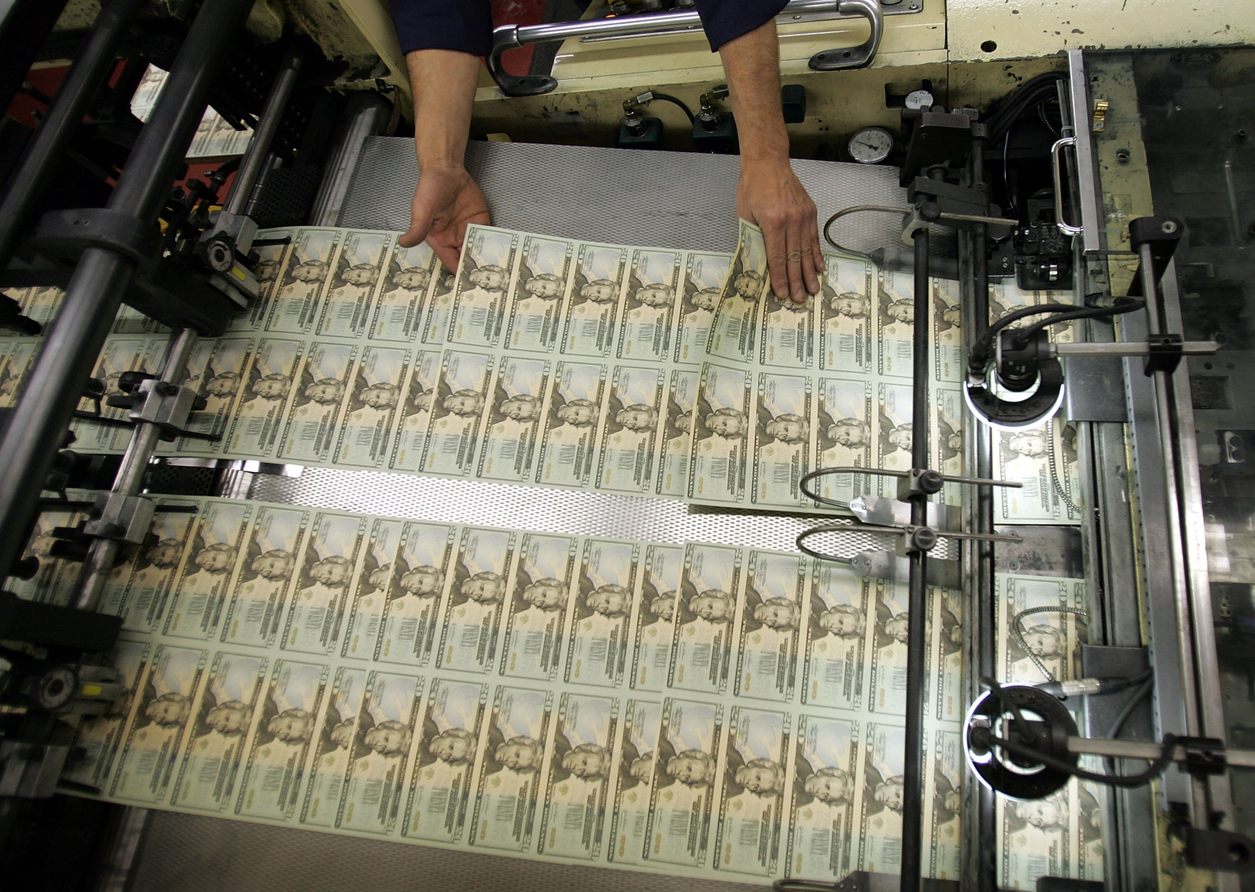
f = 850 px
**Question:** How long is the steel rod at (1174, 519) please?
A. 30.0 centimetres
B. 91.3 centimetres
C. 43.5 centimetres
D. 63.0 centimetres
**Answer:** D

